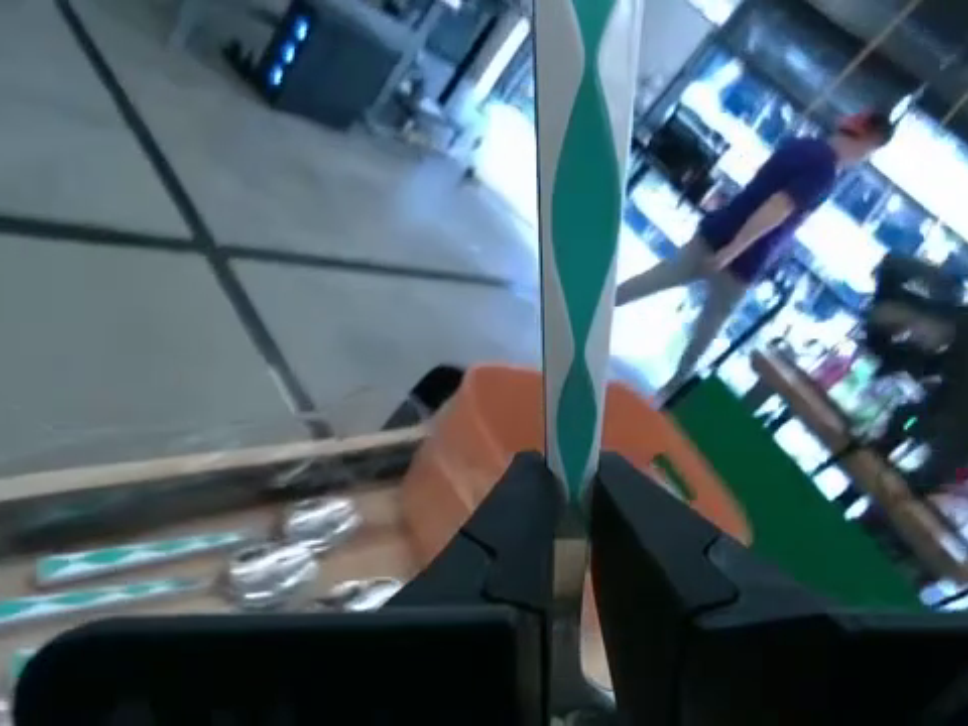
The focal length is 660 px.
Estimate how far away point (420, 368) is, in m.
2.26
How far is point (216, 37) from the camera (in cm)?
326.8
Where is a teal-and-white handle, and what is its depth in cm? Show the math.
Position in the image: (75, 565)
Opposite edges: (37, 573), (252, 537)
Size in the image = sqrt((252 - 37)^2 + (573 - 537)^2) = 218 px
Physical size ≈ 11.1 cm
Depth = focal length * physical size / size in the image = 660 * 11.1 / 218 = 33.6 cm
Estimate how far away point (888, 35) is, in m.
4.25
